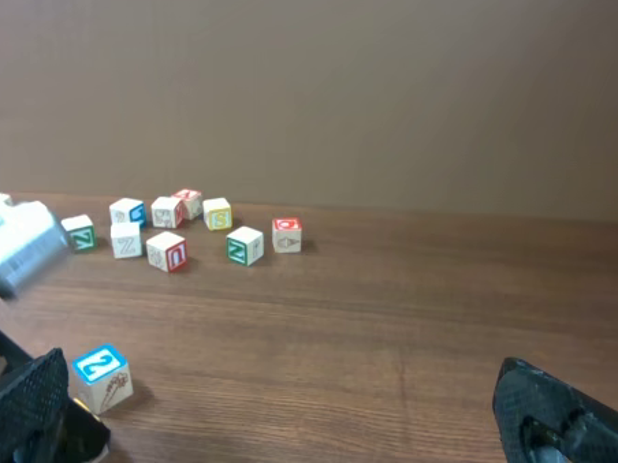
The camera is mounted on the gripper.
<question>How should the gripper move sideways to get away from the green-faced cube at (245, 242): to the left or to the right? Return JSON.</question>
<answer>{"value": "right"}</answer>
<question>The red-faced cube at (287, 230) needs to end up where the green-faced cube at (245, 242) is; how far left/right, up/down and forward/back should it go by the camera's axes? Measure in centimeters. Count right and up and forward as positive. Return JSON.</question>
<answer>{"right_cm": -4.6, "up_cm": -1.2, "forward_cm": -2.5}</answer>
